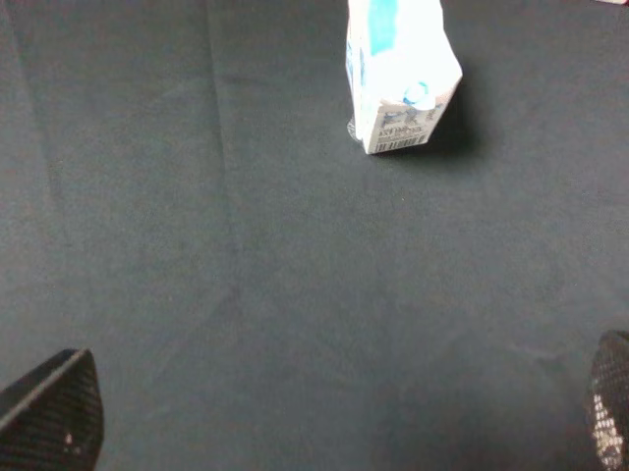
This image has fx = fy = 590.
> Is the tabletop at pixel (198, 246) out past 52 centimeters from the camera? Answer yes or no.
No.
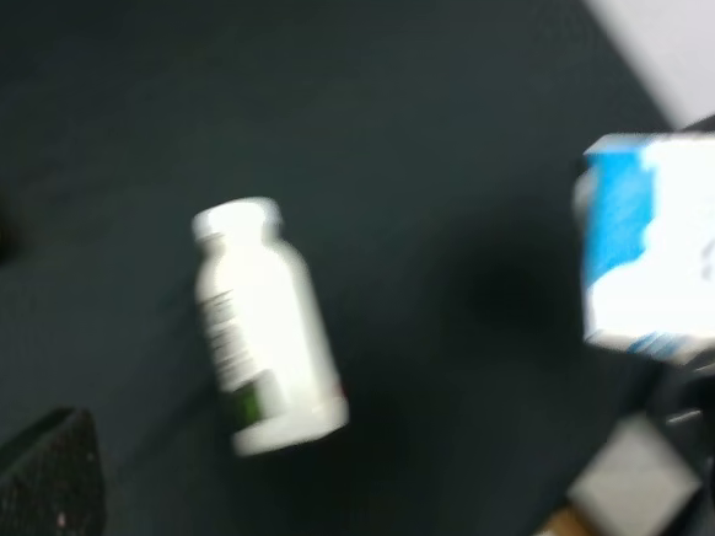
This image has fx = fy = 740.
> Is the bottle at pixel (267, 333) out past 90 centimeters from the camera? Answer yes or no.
No.
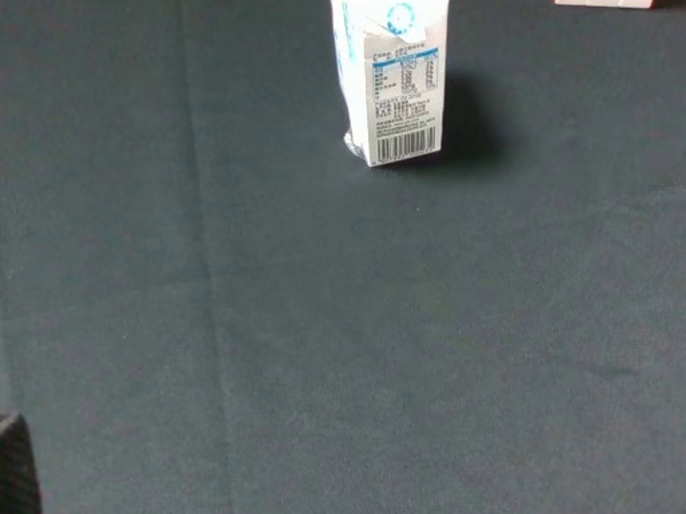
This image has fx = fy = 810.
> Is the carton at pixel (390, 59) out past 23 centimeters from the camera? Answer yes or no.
Yes.
